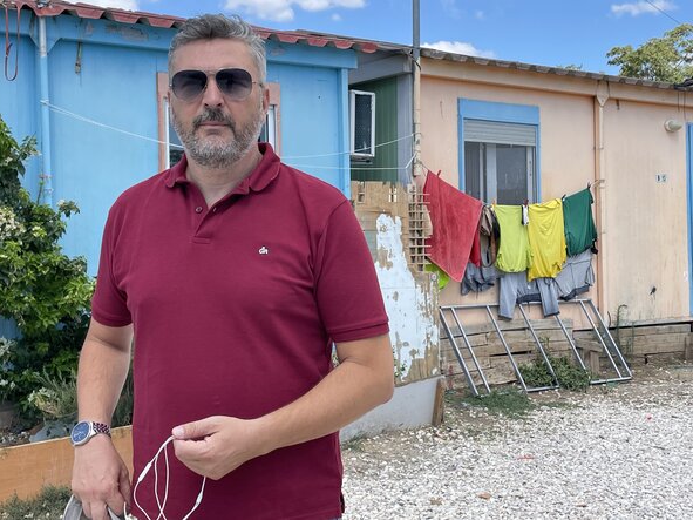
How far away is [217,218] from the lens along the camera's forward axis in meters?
1.85

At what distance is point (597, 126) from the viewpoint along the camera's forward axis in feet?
35.1

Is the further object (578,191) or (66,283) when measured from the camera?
(578,191)

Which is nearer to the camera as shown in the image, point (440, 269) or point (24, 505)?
point (24, 505)

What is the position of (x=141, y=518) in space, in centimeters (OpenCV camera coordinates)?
(-50, 63, 190)

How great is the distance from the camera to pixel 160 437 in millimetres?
1849

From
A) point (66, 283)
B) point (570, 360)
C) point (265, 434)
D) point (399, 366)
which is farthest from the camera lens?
point (570, 360)

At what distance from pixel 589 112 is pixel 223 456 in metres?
10.1

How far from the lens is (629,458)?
22.0 ft

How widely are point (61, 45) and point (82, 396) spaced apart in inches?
213

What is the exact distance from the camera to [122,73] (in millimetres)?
7012

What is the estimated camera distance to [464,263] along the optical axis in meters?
9.01

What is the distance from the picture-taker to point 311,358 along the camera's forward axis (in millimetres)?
1821

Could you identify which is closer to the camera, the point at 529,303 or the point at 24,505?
the point at 24,505

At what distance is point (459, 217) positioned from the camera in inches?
356

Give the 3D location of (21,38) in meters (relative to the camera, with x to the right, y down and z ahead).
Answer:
(-2.70, -1.84, 6.47)

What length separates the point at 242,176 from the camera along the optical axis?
195cm

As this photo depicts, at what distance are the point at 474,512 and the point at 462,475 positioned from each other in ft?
2.66

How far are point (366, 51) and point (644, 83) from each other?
465 centimetres

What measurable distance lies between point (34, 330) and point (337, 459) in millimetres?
4766

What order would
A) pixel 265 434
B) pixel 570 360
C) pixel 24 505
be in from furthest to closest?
pixel 570 360
pixel 24 505
pixel 265 434

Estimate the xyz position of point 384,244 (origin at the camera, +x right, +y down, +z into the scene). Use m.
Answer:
(0.38, -0.15, 7.88)

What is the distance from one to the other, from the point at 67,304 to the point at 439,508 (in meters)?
3.17
